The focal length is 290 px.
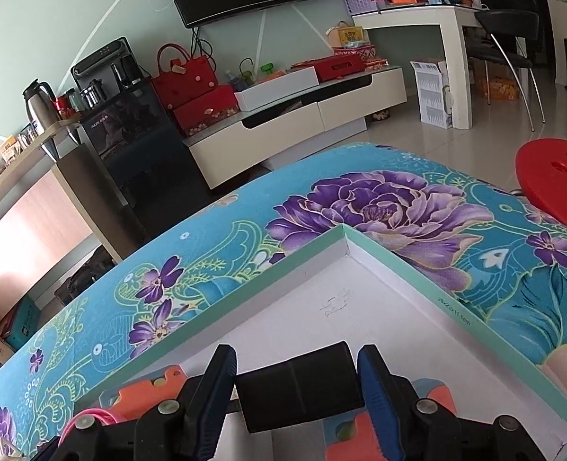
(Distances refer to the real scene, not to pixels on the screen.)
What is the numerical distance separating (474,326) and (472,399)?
4.3 centimetres

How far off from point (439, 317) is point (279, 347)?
11.2cm

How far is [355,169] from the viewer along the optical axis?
13.92 inches

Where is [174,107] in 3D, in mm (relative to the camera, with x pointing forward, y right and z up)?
(1244, -519, 607)

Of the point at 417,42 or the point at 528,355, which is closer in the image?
the point at 528,355

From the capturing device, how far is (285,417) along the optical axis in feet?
0.312

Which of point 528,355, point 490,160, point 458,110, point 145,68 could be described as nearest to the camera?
point 528,355

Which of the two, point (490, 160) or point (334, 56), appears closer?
point (490, 160)

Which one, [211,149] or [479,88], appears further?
[479,88]

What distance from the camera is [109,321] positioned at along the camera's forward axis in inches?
11.11

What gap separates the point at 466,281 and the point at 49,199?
1522 millimetres

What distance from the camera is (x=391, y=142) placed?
1.416 m

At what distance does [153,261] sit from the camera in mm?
339

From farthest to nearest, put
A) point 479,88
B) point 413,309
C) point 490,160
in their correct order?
1. point 479,88
2. point 490,160
3. point 413,309

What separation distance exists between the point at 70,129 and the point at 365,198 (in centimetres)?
135.3

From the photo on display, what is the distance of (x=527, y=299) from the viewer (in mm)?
144

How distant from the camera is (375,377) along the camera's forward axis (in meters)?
0.085

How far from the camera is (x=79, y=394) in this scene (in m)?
0.215

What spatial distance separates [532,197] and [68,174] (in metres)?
1.134

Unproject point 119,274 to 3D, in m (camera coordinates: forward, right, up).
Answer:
(0.348, -0.224, -0.052)

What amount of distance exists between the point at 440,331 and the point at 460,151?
4.443 ft

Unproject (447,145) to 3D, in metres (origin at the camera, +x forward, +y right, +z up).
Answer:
(1.257, 0.808, 0.462)

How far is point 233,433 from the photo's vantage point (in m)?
0.115
